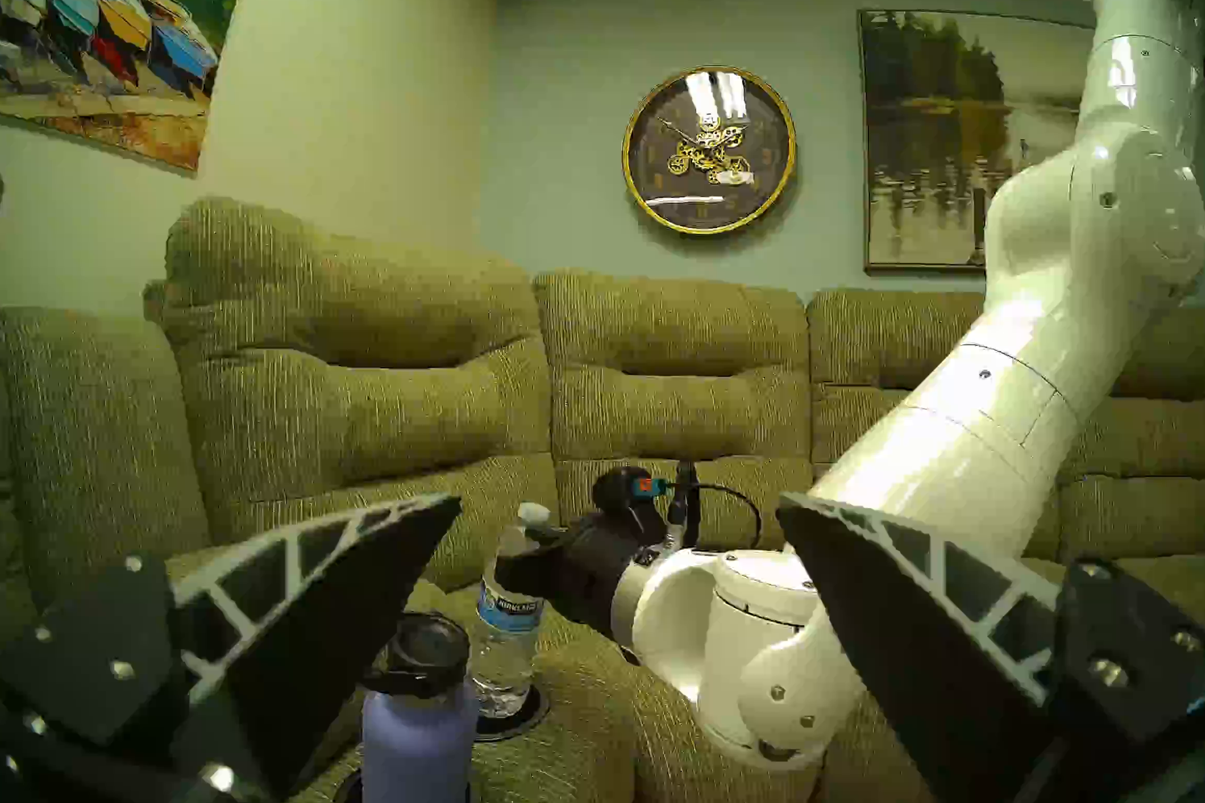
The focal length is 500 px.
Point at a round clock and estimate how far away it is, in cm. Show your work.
Position in the image: (711, 139)
Endpoints: (623, 149), (795, 149)
Span in pixels = 795 - 623 = 172 px
True span ~ 58.9 cm
Depth = focal length * true span / span in pixels = 500 * 58.9 / 172 = 171.2 cm
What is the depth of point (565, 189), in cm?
190.7
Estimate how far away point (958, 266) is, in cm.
149.4
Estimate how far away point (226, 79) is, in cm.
95.3
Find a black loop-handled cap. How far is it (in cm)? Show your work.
Position in the image: (429, 647)
Endpoints: (403, 694), (450, 619)
Span in pixels = sqrt((450 - 403)**2 + (694 - 619)**2) = 89 px
True span ~ 4.8 cm
Depth = focal length * true span / span in pixels = 500 * 4.8 / 89 = 27.0 cm
